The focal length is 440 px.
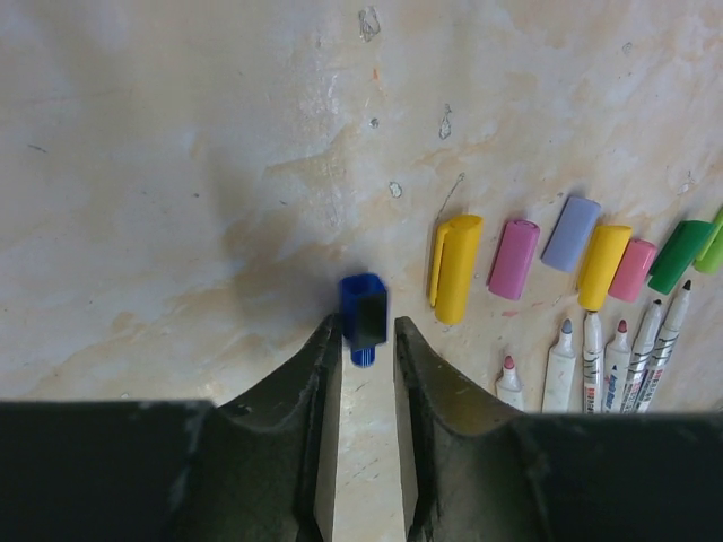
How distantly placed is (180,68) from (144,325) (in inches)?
2.68

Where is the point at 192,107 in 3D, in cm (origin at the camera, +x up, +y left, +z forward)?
(3.8, 4.1, 10.2)

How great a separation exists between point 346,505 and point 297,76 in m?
0.190

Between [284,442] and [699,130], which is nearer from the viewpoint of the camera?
[284,442]

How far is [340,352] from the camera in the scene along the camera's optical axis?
0.129 metres

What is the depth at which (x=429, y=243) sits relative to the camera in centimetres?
15.6

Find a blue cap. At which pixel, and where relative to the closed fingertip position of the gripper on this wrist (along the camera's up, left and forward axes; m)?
(364,314), offset (0.005, 0.002, -0.007)

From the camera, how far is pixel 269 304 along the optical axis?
0.137 meters

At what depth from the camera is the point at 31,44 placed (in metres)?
0.084

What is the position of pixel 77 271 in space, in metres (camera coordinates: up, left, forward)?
(0.000, 0.071, 0.107)

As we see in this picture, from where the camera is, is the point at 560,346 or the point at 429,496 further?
the point at 560,346

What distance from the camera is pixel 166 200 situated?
109mm

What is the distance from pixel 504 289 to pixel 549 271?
3.4 centimetres

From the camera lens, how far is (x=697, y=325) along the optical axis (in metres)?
0.308

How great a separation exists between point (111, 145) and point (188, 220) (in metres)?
0.025

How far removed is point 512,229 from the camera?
166 millimetres

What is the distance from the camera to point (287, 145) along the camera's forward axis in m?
0.116

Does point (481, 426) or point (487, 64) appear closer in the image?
point (481, 426)
